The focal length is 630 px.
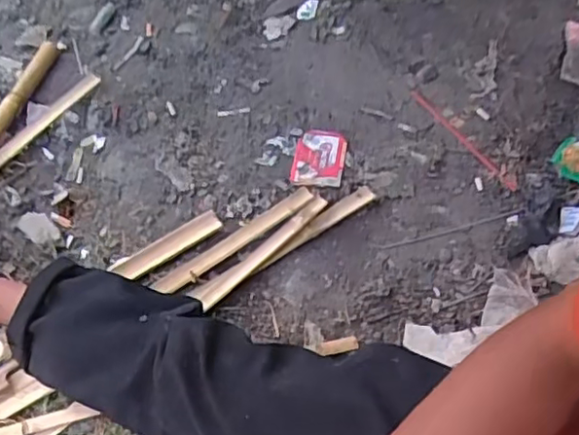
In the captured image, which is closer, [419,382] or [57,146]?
[419,382]

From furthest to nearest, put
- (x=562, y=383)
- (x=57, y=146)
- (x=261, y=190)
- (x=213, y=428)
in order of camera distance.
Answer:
(x=57, y=146) → (x=261, y=190) → (x=213, y=428) → (x=562, y=383)

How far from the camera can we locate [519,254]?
2.901 ft

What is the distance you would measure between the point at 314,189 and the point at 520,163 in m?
0.312

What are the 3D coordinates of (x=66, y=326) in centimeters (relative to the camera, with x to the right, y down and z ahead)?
(-26.1, 13.0, 72.4)

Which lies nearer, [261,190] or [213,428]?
[213,428]

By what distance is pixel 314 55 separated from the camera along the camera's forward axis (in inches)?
44.62

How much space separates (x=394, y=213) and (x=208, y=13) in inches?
22.13

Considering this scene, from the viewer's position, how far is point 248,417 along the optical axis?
530 mm

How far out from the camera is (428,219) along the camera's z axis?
0.928 m

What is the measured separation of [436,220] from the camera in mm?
927

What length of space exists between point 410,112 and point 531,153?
7.73 inches

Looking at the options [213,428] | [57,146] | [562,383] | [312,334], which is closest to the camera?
[562,383]

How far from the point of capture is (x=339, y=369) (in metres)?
0.521

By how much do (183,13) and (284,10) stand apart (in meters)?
0.198

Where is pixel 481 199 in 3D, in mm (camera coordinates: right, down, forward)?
(283, -20, 944)

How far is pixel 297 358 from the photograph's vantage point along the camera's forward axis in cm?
57.6

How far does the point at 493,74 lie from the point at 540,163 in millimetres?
173

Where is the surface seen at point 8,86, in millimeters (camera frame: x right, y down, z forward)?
(-496, -222, 1166)

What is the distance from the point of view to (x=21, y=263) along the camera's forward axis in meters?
0.940

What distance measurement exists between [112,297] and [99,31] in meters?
0.676

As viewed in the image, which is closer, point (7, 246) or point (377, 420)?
point (377, 420)

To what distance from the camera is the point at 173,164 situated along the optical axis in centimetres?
99.9
